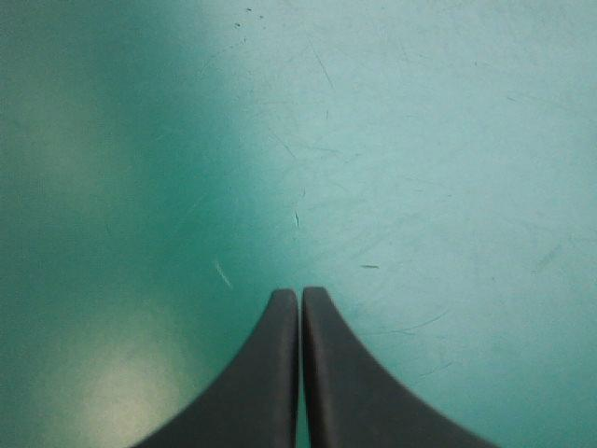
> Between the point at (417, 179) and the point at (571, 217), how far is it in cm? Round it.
Close to 9 cm.
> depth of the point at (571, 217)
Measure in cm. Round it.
The point at (571, 217) sits about 27 cm away.
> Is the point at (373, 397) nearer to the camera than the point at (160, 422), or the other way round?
It's the point at (373, 397).
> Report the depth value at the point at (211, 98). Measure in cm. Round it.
Roughly 30 cm from the viewpoint.
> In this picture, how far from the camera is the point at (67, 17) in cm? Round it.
About 31 cm.
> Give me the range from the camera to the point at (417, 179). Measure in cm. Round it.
Looks like 28 cm.
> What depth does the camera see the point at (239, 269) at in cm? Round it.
Looks like 27 cm.
